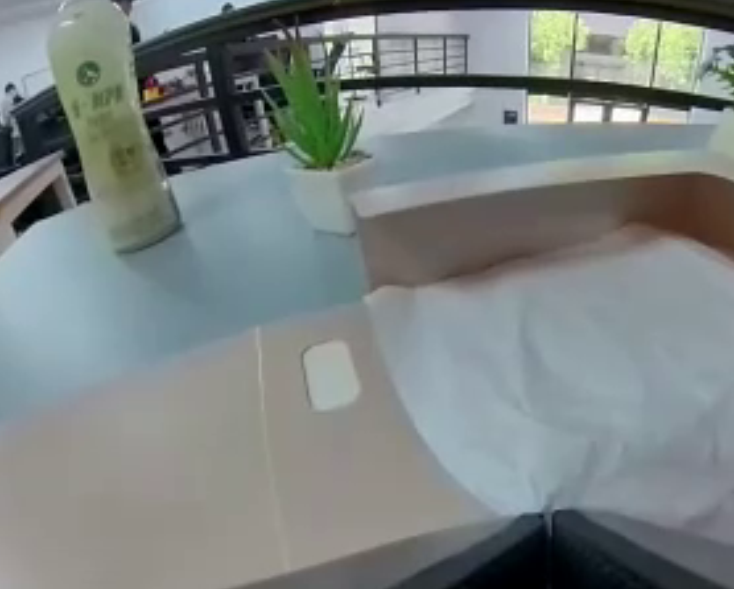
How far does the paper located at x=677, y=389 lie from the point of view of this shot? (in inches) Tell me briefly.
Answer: About 3.9 inches.
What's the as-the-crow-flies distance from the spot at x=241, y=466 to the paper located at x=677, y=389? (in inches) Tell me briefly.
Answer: My estimate is 6.0 inches.
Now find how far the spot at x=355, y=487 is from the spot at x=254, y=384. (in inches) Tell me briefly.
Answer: Roughly 2.8 inches in a straight line.
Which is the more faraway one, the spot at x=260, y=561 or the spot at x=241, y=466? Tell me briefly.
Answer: The spot at x=241, y=466 is the farther one.
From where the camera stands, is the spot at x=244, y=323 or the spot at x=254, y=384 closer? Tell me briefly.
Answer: The spot at x=254, y=384 is closer to the camera.
